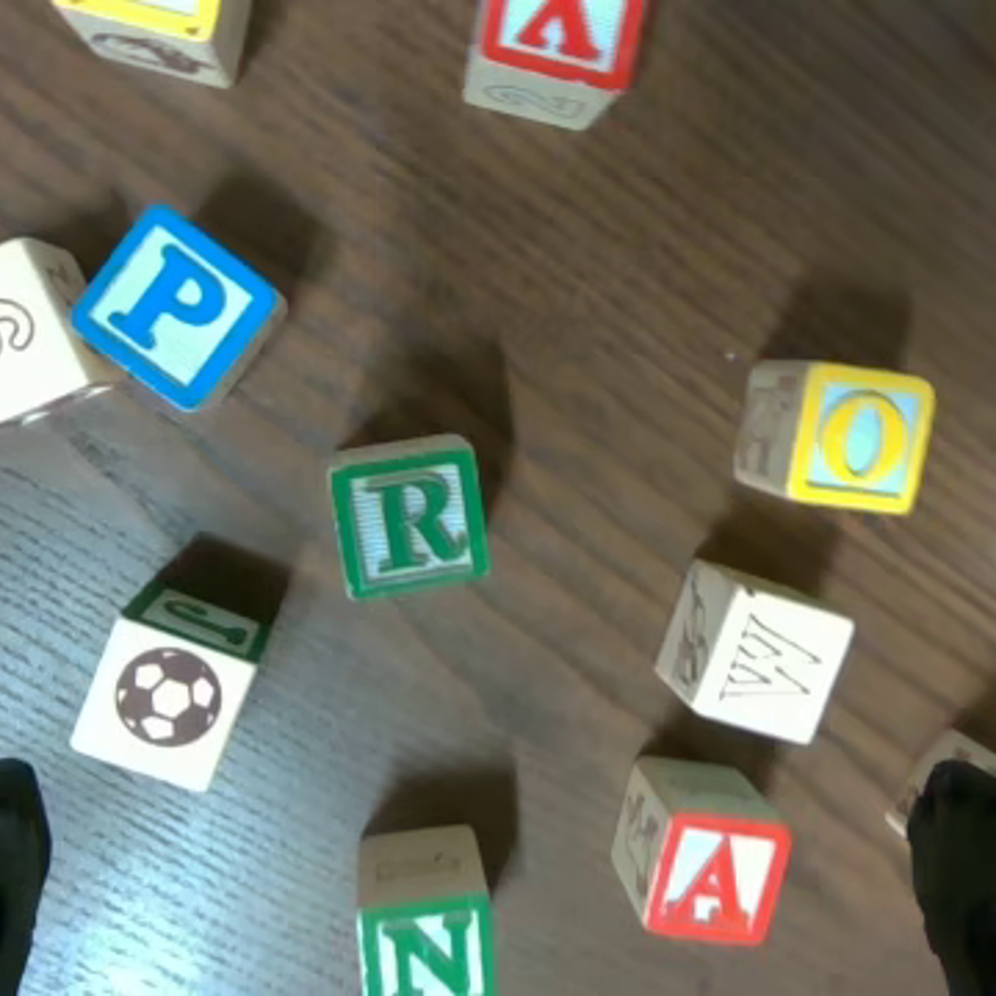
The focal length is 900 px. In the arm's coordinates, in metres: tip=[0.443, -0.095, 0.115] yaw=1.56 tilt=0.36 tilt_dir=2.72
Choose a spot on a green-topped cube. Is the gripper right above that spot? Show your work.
Green-topped cube: pixel (405, 493)
Spot straight below the gripper: (402, 604)
Error right in the picture ≈ 0.001 m
Error up in the picture ≈ 0.023 m
Picture right, in the arm's axes = (cos(yaw), sin(yaw)) = (cos(1.56), sin(1.56)) = (0.011, 1.000)
Picture up, in the arm's axes = (-sin(yaw), cos(yaw)) = (-1.000, 0.011)
Move = error right * picture right + error up * picture up = 0.001 * (0.011, 1.000) + 0.023 * (-1.000, 0.011) = (-0.023, 0.001) m
Goal = tip + move = (0.443, -0.095) + (-0.023, 0.001) = (0.420, -0.094) m
Length of the move = sqrt((-0.023)^2 + 0.001^2) = 0.023 m
Lined up (within 0.02 m)? 0.023 >= 0.02, so no
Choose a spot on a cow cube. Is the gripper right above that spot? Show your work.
Cow cube: pixel (701, 839)
Spot straight below the gripper: (402, 604)
Error right in the picture ≈ 0.068 m
Error up in the picture ≈ -0.055 m
Picture right, in the arm's axes = (cos(yaw), sin(yaw)) = (cos(1.56), sin(1.56)) = (0.011, 1.000)
Picture up, in the arm's axes = (-sin(yaw), cos(yaw)) = (-1.000, 0.011)
Move = error right * picture right + error up * picture up = 0.068 * (0.011, 1.000) + (-0.055) * (-1.000, 0.011) = (0.056, 0.067) m
Goal = tip + move = (0.443, -0.095) + (0.056, 0.067) = (0.499, -0.028) m
Length of the move = sqrt(0.056^2 + 0.067^2) = 0.087 m
Lined up (within 0.02 m)? 0.087 >= 0.02, so no
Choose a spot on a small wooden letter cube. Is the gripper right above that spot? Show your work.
Small wooden letter cube: pixel (424, 889)
Spot straight below the gripper: (402, 604)
Error right in the picture ≈ 0.006 m
Error up in the picture ≈ -0.067 m
Picture right, in the arm's axes = (cos(yaw), sin(yaw)) = (cos(1.56), sin(1.56)) = (0.011, 1.000)
Picture up, in the arm's axes = (-sin(yaw), cos(yaw)) = (-1.000, 0.011)
Move = error right * picture right + error up * picture up = 0.006 * (0.011, 1.000) + (-0.067) * (-1.000, 0.011) = (0.067, 0.005) m
Goal = tip + move = (0.443, -0.095) + (0.067, 0.005) = (0.510, -0.090) m
Length of the move = sqrt(0.067^2 + 0.005^2) = 0.067 m
Lined up (within 0.02 m)? 0.067 >= 0.02, so no
